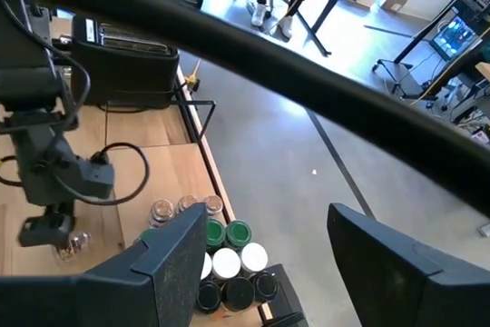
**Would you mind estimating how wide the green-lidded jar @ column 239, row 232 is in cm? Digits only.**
4.2

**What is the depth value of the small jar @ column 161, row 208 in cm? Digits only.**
50.3

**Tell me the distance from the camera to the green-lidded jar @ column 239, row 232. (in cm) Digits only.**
48.0

